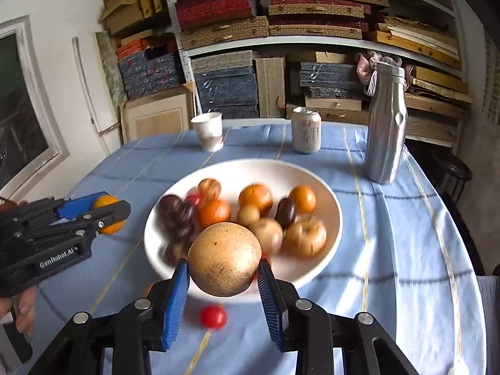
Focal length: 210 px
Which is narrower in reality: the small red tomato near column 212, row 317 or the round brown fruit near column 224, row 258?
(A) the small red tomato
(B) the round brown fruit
(A)
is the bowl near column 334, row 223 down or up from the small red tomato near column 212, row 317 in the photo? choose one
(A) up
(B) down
(A)
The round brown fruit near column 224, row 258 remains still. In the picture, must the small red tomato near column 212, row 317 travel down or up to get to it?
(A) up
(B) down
(A)
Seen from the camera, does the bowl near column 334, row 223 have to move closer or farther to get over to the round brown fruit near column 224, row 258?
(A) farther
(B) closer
(B)
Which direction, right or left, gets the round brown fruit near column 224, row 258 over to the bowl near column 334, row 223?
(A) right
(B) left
(A)
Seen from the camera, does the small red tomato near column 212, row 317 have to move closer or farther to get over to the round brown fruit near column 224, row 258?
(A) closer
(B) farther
(A)
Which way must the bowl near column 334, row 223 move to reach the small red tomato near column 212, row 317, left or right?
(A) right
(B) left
(B)
